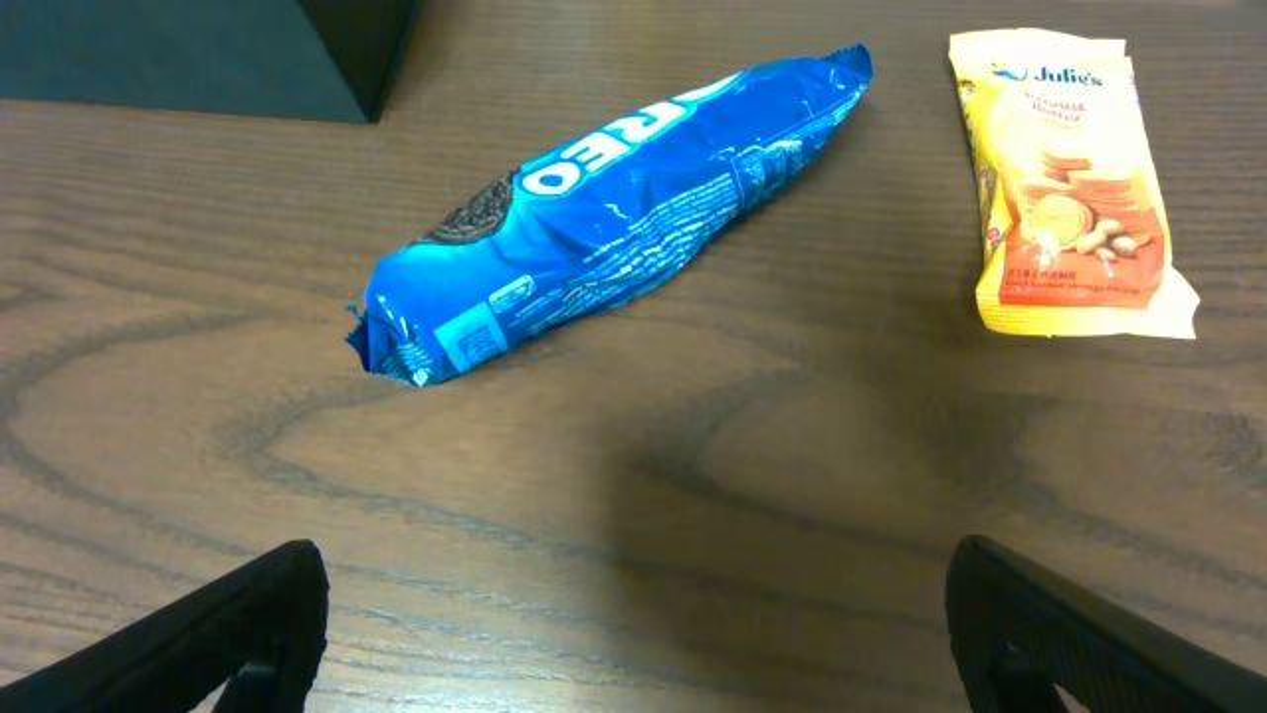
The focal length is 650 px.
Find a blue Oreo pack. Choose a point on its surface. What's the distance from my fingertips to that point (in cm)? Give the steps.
Where the fingertips would meet: at (626, 590), depth: about 9.5 cm
Blue Oreo pack: at (579, 234), depth: about 19.2 cm
Ahead = object depth - fingertip depth = 19.2 - 9.5 = 9.7 cm
Right of the fingertips: about -1.4 cm
Down from the fingertips: about -7.0 cm
Distance = sqrt(ahead^2 + right^2 + down^2) = sqrt(9.7^2 + (-1.4)^2 + (-7.0)^2) = 12.0 cm
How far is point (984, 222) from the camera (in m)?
0.212
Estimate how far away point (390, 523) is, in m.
0.197
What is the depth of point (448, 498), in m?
0.199
